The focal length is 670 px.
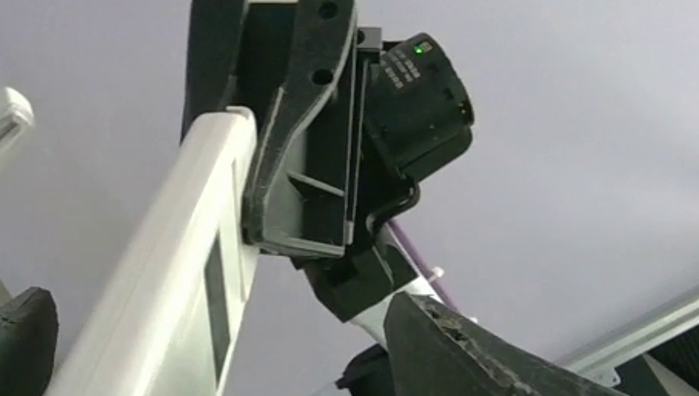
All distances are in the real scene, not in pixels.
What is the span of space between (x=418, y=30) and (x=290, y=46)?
0.603m

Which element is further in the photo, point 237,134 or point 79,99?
point 79,99

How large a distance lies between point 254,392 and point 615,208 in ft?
1.708

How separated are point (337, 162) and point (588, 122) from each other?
0.696m

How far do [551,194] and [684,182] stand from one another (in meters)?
0.163

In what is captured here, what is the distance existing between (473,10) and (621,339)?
1.508 ft

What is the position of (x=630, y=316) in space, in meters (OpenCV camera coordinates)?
(0.359, 0.155, 0.922)

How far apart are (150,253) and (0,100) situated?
1.871 feet

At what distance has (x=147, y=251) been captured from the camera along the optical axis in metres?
0.125

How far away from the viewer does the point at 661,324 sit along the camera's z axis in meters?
0.906

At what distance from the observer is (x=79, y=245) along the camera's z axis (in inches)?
32.49

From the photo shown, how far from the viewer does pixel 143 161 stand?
82.0 centimetres

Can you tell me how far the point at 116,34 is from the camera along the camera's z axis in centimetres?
79.4

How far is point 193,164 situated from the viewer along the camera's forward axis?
156 mm

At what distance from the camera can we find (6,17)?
775 mm

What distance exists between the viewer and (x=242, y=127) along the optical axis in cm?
18.2

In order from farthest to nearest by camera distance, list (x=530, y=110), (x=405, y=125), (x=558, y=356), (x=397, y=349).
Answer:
(x=558, y=356) > (x=530, y=110) > (x=405, y=125) > (x=397, y=349)

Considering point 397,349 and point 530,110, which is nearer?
point 397,349

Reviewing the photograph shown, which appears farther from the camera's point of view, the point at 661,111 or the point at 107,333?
the point at 661,111

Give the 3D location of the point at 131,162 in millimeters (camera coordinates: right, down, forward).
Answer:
(-278, -45, 818)

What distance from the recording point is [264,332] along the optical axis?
0.868 meters

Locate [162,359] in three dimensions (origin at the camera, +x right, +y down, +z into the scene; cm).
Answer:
(-3.0, 2.6, 10.3)

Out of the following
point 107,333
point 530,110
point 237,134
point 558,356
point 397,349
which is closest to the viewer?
point 107,333
